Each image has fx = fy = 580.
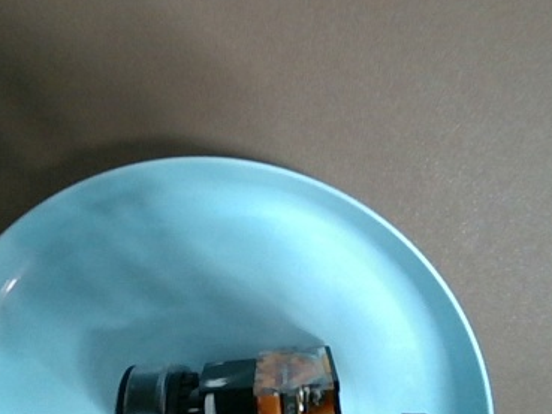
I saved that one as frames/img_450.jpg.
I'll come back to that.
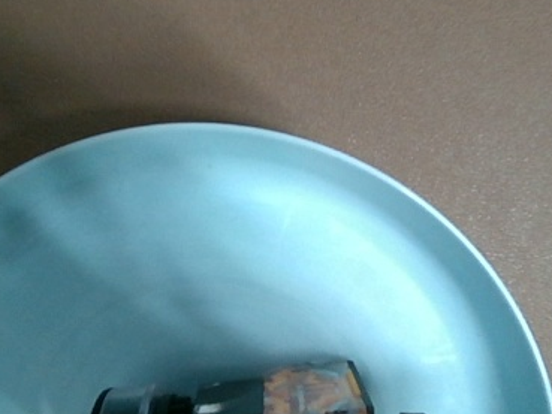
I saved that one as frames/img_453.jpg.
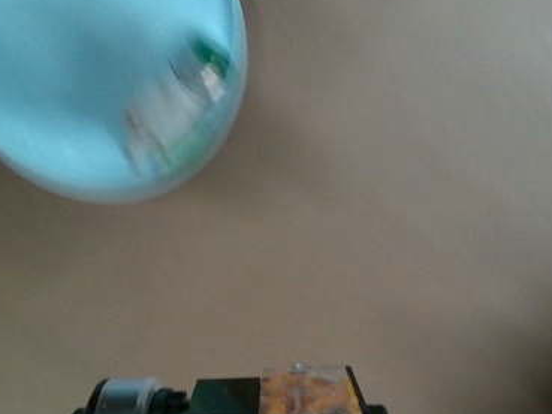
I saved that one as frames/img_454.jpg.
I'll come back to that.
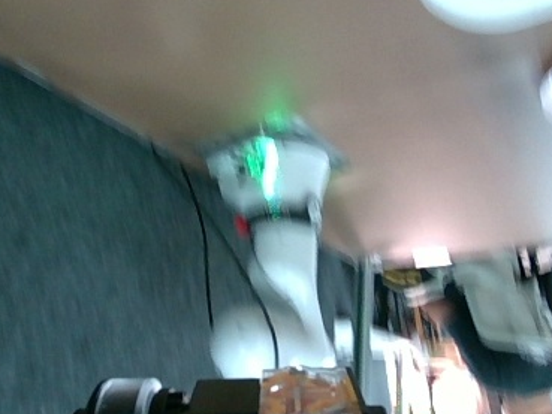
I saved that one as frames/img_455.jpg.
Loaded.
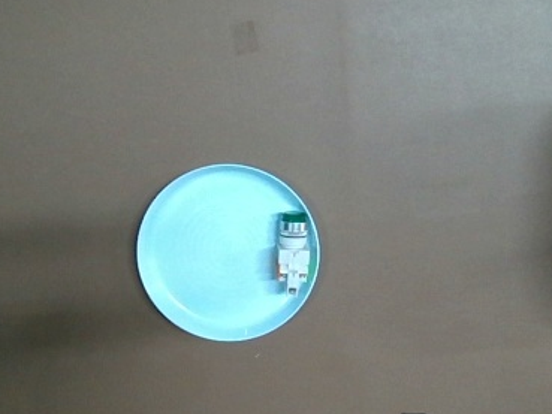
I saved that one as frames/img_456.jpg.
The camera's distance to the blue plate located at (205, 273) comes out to 60.2 cm.
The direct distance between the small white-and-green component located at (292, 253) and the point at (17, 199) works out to 28.6 cm.
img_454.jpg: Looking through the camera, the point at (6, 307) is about 42.0 cm away.
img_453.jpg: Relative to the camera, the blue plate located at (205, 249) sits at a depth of 15.4 cm.
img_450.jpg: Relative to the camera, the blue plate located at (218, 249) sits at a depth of 19.2 cm.
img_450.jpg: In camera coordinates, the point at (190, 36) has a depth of 18.7 cm.
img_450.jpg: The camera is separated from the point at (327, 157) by 19.2 cm.
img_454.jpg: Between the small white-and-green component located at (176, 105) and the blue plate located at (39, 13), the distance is 10.0 cm.
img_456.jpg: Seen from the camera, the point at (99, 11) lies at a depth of 56.0 cm.
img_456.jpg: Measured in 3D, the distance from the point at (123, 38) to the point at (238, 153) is 15.9 cm.
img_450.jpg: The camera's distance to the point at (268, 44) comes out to 18.8 cm.
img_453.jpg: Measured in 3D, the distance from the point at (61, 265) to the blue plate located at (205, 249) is 3.8 cm.
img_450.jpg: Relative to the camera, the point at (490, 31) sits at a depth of 18.7 cm.
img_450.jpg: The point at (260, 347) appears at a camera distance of 19.7 cm.
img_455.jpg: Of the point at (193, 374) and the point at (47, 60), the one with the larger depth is the point at (193, 374).
